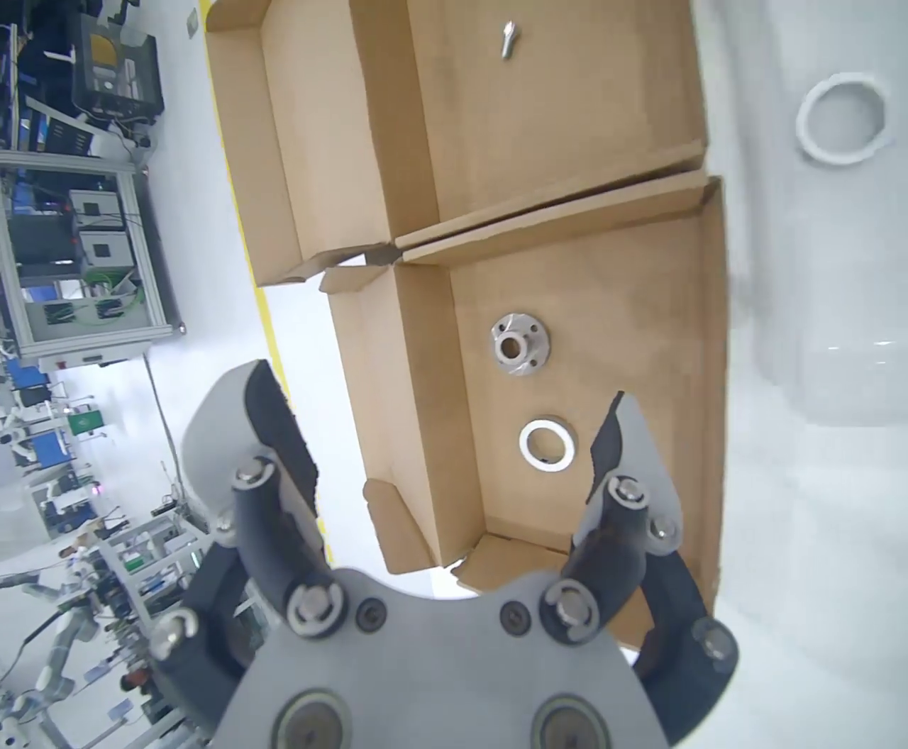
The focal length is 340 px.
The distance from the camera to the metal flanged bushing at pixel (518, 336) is 28.2 cm.
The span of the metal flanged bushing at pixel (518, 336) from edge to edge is 4.7 cm.
